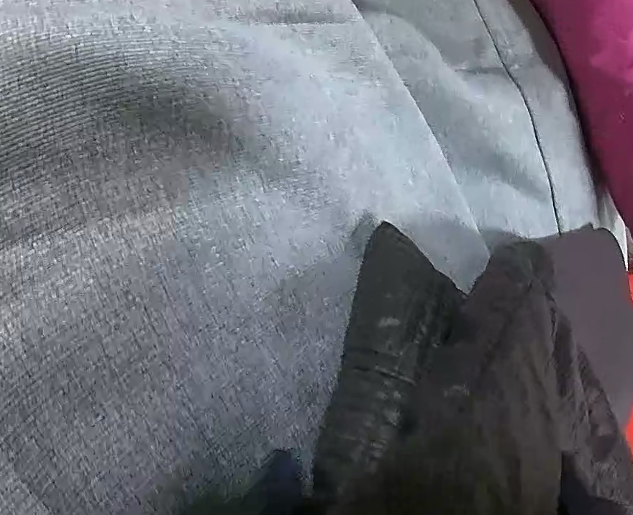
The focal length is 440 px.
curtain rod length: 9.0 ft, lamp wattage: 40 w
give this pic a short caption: dark wrinkled material against grey fabric
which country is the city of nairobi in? kenya
Is it the case that the spot at (226, 307) is closer to the camera than the spot at (89, 211)? Write 1 for yes and 0 for no. 0
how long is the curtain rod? 9.0 ft
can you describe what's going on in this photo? it's a close-up of a grey woven fabric surface with seams, which looks like upholstery. some dark, wrinkled material sticks up at the bottom, and there's a magenta fabric in the top right corner with a bit of bright red along the right edge.
From this vantage point, how far off is the sofa cushion at (93, 208)? Use inches. It's 3.8 inches away.
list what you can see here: grey woven fabric with seams, dark wrinkled material, a magenta fabric item and a bit of something red.
